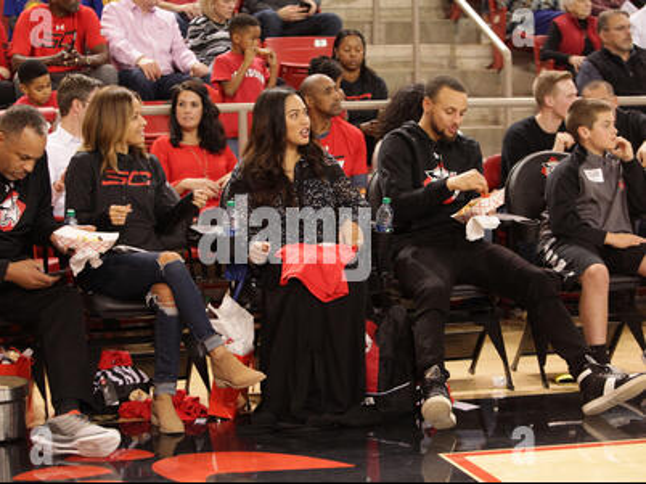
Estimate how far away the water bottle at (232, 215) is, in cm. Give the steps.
Opposite edges: (230, 199), (234, 236)
Actual size ~ 16.2 cm
Size in pixels = sqrt((234 - 230)**2 + (236 - 199)**2) = 37 px
Focal length ~ 2200 px
Depth = focal length * actual size / size in pixels = 2200 * 16.2 / 37 = 963.2 cm
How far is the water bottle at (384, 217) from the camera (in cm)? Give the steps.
Opposite edges: (384, 196), (384, 233)
Actual size ~ 16.5 cm
Size in pixels = 233 - 196 = 37 px
Depth = focal length * actual size / size in pixels = 2200 * 16.5 / 37 = 981.1 cm
